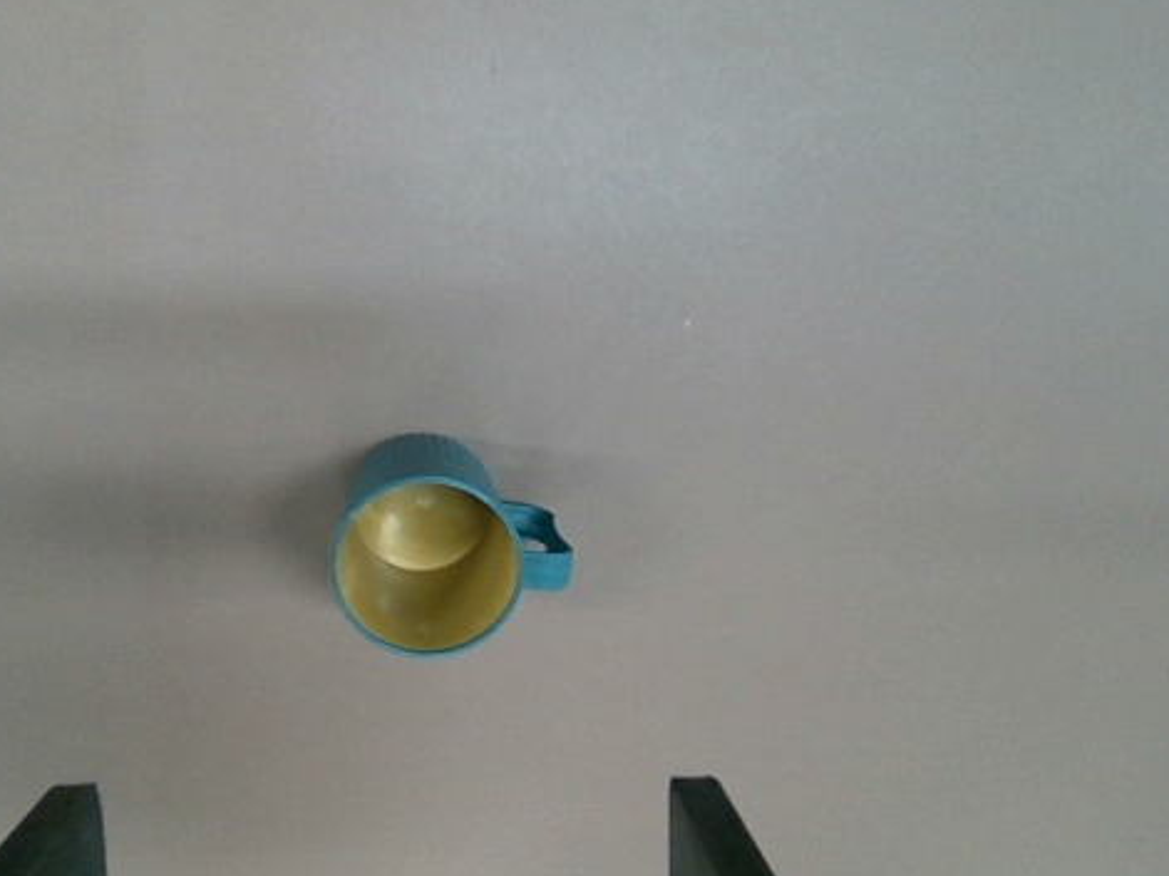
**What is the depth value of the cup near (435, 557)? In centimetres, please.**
49.6

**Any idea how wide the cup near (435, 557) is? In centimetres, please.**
8.8

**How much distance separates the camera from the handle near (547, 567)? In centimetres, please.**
42.1

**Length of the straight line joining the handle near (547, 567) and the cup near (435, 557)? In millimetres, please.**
90

